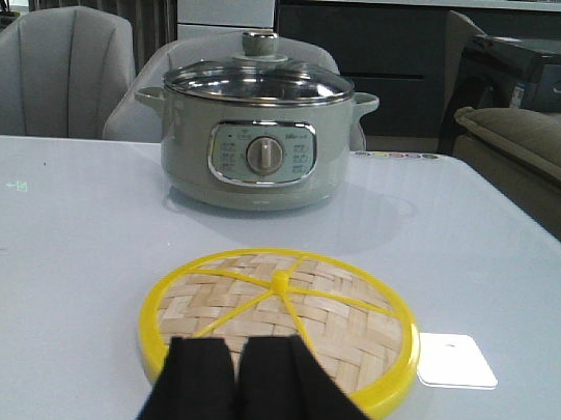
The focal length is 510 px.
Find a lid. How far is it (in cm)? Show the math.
Location: (280, 310)
Edge pixels: (144, 302), (420, 350)
Size in the image = sqrt((420 - 144)^2 + (350 - 302)^2) = 280 px
Real size ≈ 21.5 cm
Depth = focal length * real size / size in the image = 510 * 21.5 / 280 = 39.2 cm
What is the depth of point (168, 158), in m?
0.631
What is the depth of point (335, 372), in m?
0.341
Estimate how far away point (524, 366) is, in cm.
39.7
